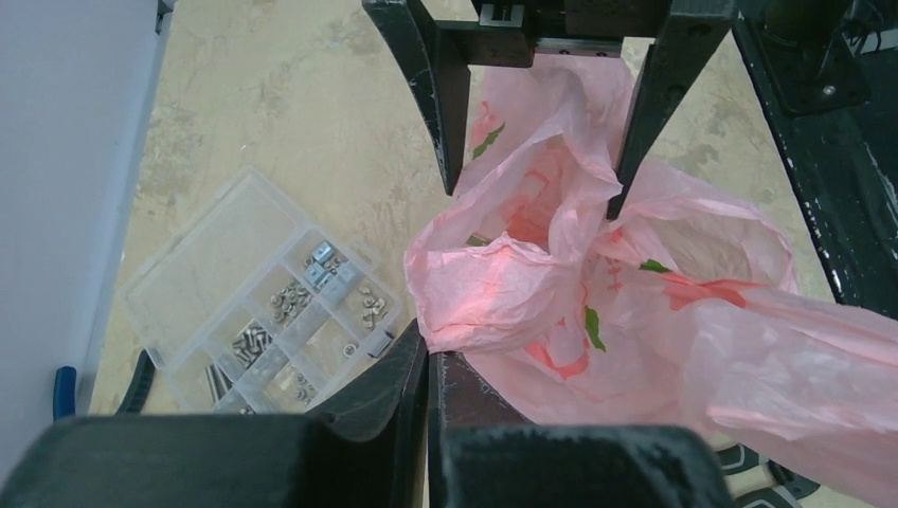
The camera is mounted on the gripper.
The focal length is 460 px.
Q: Along the approach direction, how far is the box located at [259, 307] past the fingertips?
A: 18.3 cm from the fingertips.
Q: From the jaws, how far left or right is the box located at [259, 307]?
A: About 18.6 cm left.
